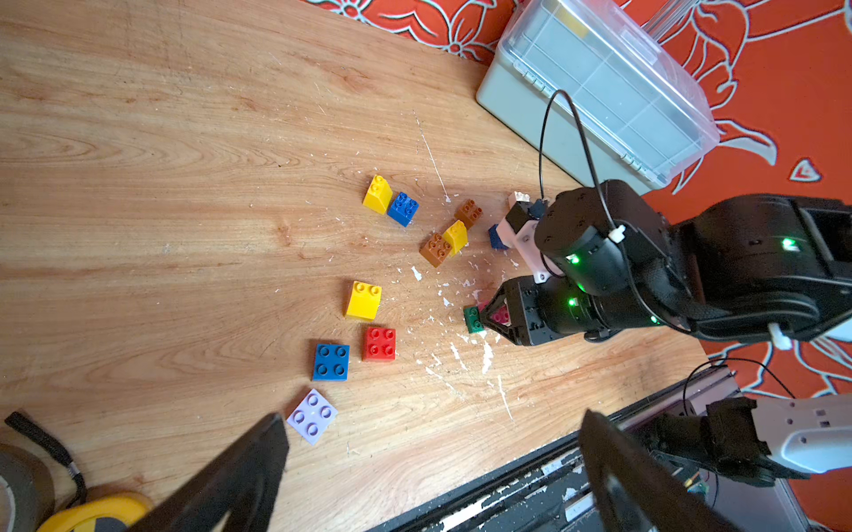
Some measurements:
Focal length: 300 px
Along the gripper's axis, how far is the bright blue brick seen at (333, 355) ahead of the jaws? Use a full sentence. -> In the pointing direction, the distance still to close between the jaws and the bright blue brick seen at (333, 355) is 16.0 cm.
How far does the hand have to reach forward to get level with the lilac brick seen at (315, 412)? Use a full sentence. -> Counting only the direction the gripper points, the lilac brick seen at (315, 412) is ahead of the jaw tips by 11.9 cm.
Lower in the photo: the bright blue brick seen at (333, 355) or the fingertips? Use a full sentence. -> The fingertips are lower in the photo.
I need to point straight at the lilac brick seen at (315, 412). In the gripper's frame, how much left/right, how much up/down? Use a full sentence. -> The alignment correction needed for the lilac brick seen at (315, 412) in the gripper frame is 10.4 cm to the left and 15.2 cm down.
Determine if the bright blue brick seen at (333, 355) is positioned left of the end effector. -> Yes
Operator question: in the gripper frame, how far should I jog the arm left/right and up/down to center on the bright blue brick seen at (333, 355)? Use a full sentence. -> The in-plane displacement from the gripper axis to the bright blue brick seen at (333, 355) amounts to 9.6 cm to the left and 12.7 cm down.
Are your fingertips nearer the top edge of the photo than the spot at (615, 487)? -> Yes.
